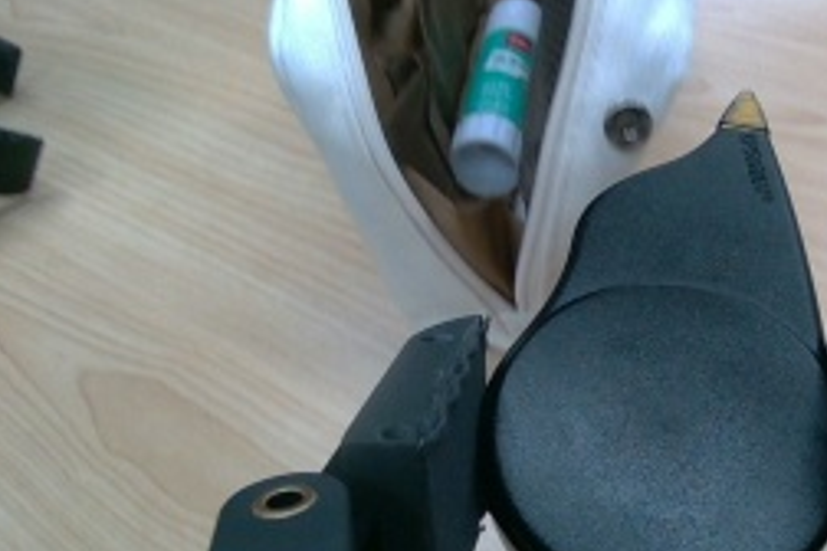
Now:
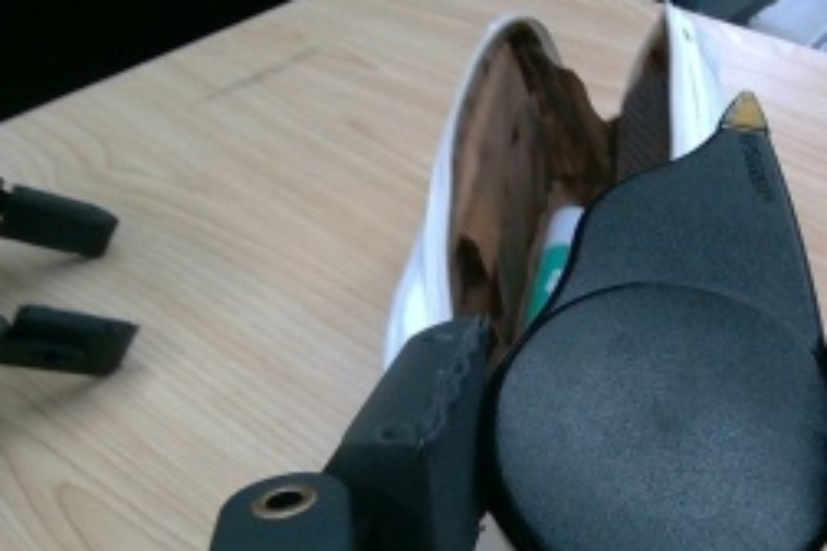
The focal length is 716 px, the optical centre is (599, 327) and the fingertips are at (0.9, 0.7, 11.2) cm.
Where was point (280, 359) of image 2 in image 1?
[208, 172]
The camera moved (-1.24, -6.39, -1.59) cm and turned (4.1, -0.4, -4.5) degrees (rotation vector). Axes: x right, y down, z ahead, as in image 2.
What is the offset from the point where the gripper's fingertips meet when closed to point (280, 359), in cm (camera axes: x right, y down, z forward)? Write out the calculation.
In image 1: (208, 172)
Lens distortion: small
With the camera's turn undone = (208, 172) rotated by (-4.1, 0.4, 4.5) degrees = (231, 196)
Shift in y = 196 - 359 = -163 px
Pixels from centre = 196 - 327 = -131 px
Depth = (focal length · move down - pixels from centre · move ahead) / shift = (716 · (-6.39) - (-131) · (-1.59)) / (-163) = (-4575.24 - 208.29) / (-163) = -4783.53 / (-163) = 29.3 cm
Right of the camera = (x - centre x) · depth / focal length = (280 - 599) · 29.3 / 716 = -13.1 cm
Down from the camera = (y - centre y) · depth / focal length = (359 - 327) · 29.3 / 716 = 1.3 cm
Offset = (right, down, depth) - fingertips = (-13.1, 1.3, 29.3) - (0.9, 0.7, 11.2) = (-14.0, 0.6, 18.1) cm
If I closed now, would that point be between the fingertips? no
